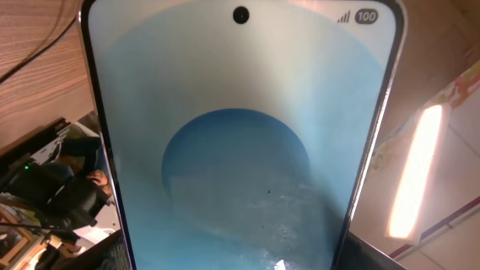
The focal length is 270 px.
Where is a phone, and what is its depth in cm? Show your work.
Position in the image: (241, 78)
Edge pixels: (104, 145), (372, 145)
Apparent size = 372 − 104 = 268 px
Real size ≈ 7.3 cm
Depth = focal length × real size ÷ apparent size = 270 × 7.3 ÷ 268 = 7.4 cm
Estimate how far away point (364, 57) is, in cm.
6.5
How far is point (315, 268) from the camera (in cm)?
9.1
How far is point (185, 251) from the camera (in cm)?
9.1
